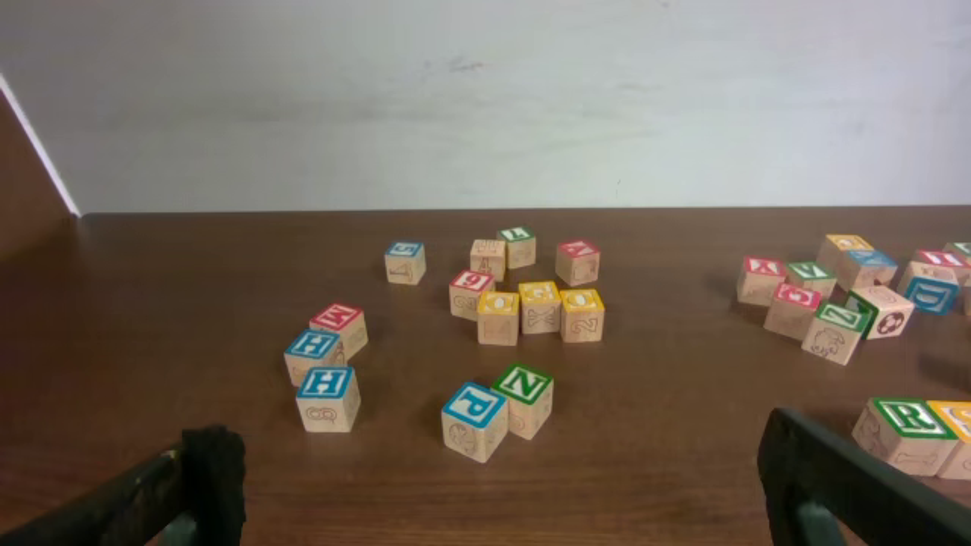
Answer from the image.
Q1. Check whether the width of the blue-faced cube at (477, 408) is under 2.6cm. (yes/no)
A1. No

